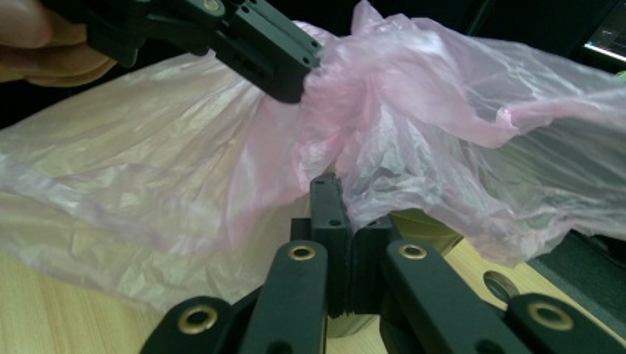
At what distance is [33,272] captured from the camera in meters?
0.273

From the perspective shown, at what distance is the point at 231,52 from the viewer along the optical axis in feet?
0.318

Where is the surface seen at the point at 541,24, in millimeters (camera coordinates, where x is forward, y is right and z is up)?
(1399, 1005, 672)

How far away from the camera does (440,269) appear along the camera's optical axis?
6.4 centimetres

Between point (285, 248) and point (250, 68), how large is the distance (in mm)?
63

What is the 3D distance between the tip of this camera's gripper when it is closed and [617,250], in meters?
2.309

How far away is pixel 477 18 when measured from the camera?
164.3 cm

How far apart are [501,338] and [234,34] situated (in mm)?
99

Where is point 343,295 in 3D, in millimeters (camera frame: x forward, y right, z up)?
(80, 8, -30)

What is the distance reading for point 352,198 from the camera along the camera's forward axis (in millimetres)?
97

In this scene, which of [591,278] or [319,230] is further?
[591,278]

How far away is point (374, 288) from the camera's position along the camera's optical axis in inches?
3.16

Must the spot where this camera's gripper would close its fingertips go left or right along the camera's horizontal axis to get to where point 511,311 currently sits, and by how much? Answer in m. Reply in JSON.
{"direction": "right", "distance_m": 0.026}

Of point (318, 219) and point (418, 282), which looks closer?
point (418, 282)

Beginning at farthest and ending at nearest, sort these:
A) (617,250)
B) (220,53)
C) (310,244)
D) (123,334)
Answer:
(617,250) → (123,334) → (220,53) → (310,244)

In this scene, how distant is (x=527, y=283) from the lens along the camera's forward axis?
429 millimetres

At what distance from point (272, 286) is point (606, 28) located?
6.368 feet

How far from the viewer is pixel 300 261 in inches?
2.63

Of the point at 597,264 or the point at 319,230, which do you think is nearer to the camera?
the point at 319,230

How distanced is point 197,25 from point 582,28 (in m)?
1.704

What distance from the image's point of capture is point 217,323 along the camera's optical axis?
5.4 centimetres

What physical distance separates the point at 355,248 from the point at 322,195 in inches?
0.81

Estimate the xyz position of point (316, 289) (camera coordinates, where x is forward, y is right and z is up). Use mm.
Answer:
(58, 1, -21)

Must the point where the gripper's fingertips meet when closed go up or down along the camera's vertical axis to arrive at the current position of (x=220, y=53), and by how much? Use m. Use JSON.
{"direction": "up", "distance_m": 0.045}

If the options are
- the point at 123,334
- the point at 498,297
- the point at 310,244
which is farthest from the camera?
the point at 498,297

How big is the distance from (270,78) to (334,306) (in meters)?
0.073

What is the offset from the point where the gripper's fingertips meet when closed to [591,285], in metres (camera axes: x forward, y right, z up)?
(1.377, 1.294, -0.501)
